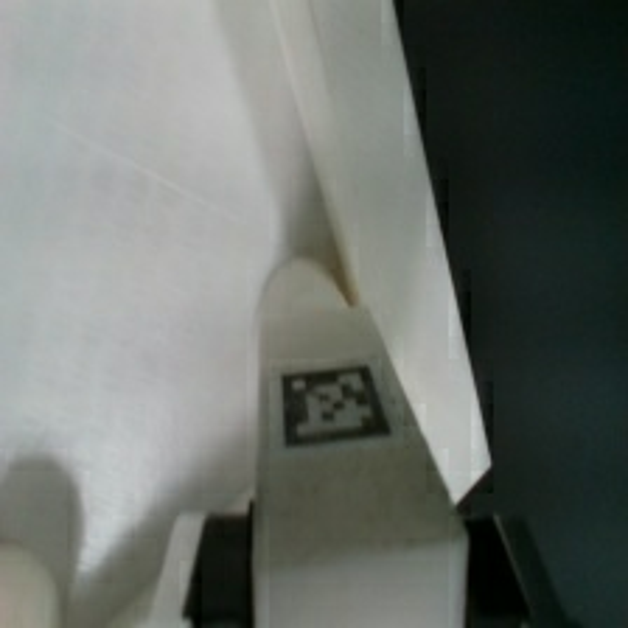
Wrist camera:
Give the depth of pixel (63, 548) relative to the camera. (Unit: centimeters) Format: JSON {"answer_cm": 15}
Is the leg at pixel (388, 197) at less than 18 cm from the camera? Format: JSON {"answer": true}
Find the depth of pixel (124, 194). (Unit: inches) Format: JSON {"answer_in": 5}
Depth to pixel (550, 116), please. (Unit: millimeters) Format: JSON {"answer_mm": 161}
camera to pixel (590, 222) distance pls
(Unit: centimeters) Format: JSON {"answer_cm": 17}
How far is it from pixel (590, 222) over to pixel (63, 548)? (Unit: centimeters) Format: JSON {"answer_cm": 20}
